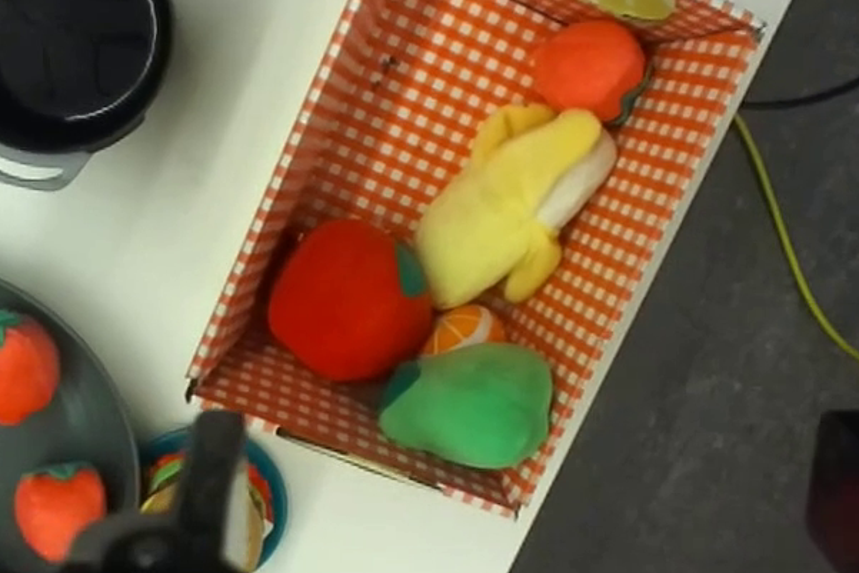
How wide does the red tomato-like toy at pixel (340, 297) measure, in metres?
Roughly 0.078 m.

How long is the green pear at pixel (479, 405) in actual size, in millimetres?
Roughly 82 mm.

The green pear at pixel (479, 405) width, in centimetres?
Roughly 5.8 cm.

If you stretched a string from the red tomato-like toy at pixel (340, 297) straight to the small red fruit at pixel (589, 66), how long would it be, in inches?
Roughly 6.6 in.

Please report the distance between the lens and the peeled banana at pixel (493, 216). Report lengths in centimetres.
Roughly 52.2 cm.

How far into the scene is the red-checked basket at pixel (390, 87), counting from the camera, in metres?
Roughly 0.557 m.

